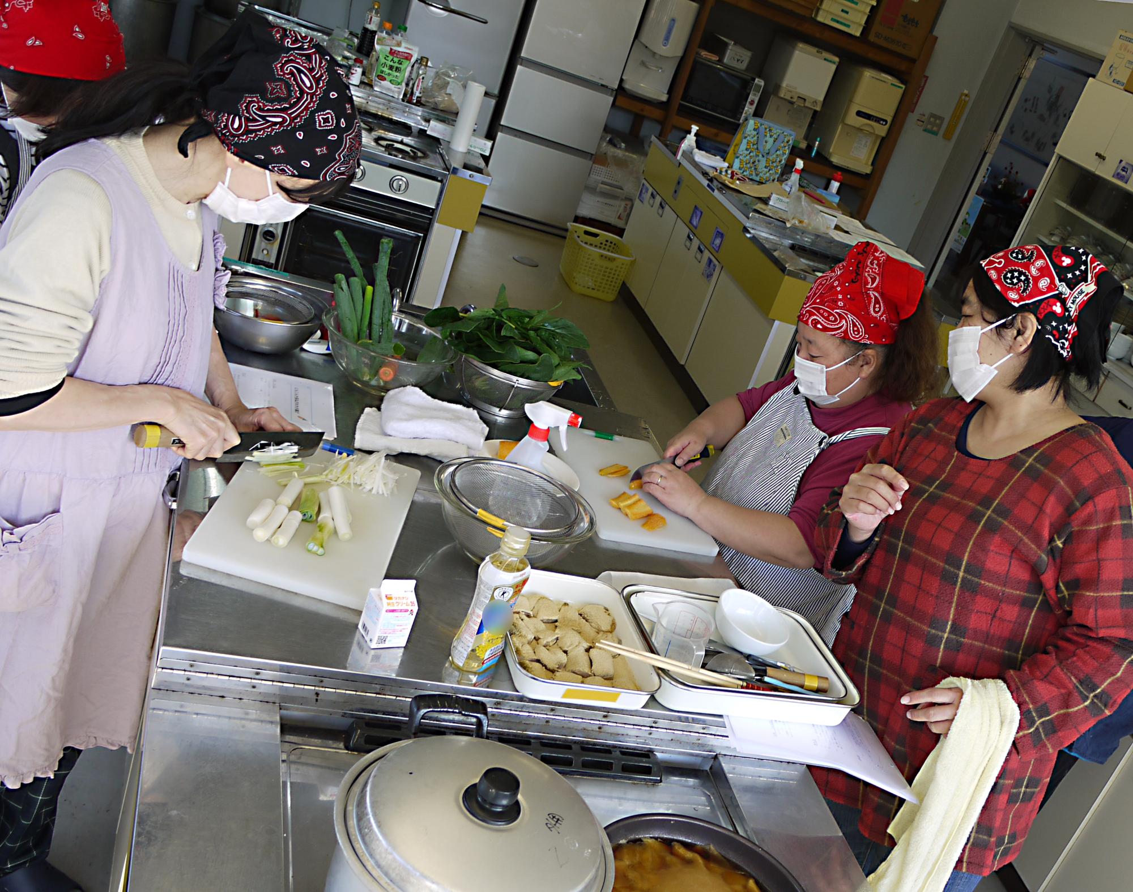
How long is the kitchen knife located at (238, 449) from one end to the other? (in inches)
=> 10.7 inches
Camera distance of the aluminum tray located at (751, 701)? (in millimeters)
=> 1805 millimeters
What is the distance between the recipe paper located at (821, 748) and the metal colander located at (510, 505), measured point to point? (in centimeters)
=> 57.9 centimeters
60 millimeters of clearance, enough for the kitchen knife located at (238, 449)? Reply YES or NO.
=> YES
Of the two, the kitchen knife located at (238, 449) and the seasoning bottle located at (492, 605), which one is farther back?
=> the kitchen knife
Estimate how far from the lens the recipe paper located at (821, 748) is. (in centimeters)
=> 181.2 centimeters
